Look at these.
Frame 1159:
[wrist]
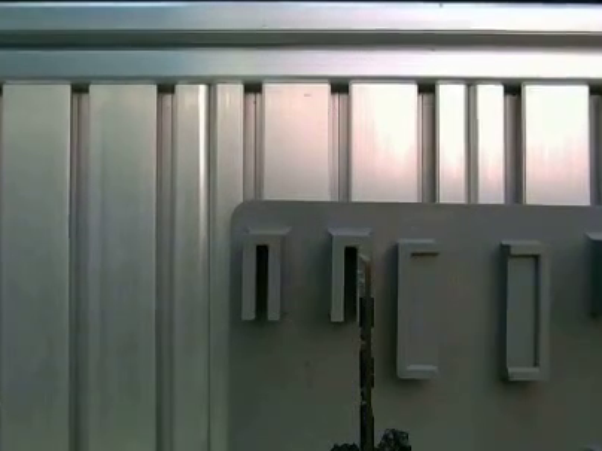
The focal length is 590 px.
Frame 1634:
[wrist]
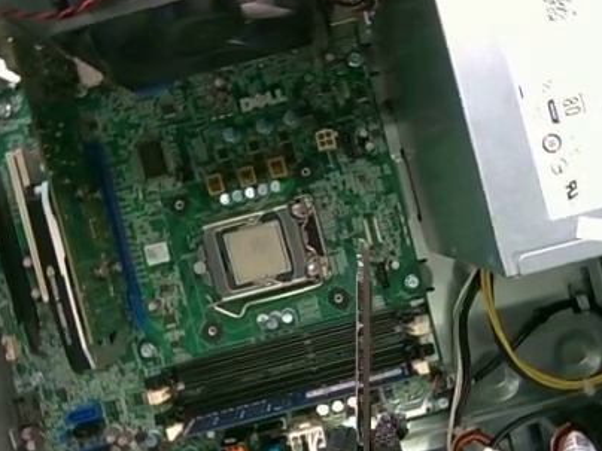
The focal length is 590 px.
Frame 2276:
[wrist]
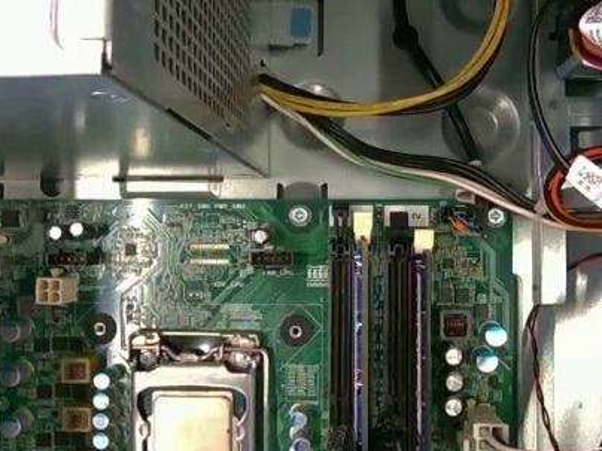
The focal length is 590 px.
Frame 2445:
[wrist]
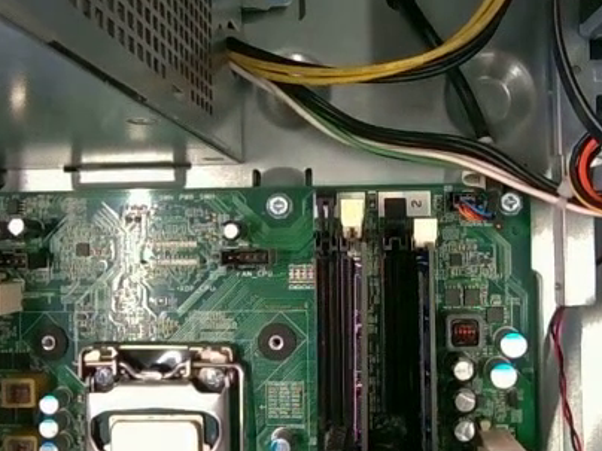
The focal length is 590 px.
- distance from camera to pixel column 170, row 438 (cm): 18.5
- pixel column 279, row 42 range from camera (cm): 20.3
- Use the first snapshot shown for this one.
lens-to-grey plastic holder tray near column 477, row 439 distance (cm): 25.8
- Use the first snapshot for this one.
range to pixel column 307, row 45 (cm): 27.3
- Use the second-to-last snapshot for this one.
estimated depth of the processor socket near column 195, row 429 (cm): 21.8
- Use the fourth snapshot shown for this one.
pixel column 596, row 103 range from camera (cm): 18.5
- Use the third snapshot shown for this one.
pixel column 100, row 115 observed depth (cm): 11.3
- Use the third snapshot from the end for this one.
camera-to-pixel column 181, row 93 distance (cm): 34.2
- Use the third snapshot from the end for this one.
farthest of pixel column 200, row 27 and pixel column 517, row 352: pixel column 517, row 352
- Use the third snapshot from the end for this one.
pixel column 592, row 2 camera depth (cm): 19.4
